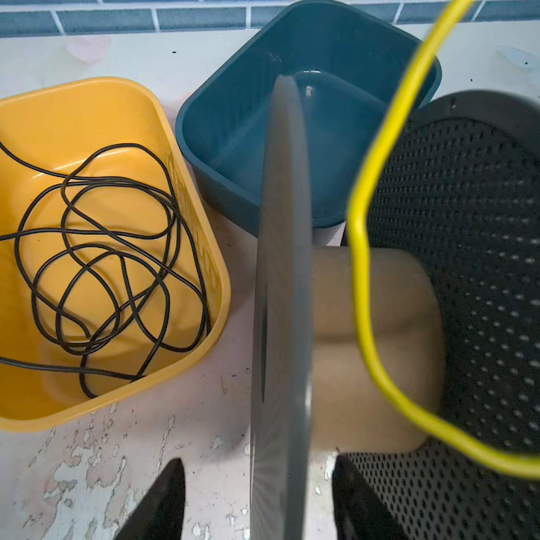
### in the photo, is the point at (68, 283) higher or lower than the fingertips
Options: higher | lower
higher

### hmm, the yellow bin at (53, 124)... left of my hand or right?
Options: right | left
left

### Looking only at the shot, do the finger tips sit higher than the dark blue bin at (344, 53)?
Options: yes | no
no

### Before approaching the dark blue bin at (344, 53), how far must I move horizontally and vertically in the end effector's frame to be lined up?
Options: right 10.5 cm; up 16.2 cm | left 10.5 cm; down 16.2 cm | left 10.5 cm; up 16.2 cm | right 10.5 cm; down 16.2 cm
right 10.5 cm; up 16.2 cm

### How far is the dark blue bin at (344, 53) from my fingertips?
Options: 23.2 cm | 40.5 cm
40.5 cm

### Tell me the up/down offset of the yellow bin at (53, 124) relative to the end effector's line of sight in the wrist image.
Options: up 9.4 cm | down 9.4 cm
up 9.4 cm

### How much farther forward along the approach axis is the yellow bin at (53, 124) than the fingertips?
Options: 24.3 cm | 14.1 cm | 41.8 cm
24.3 cm

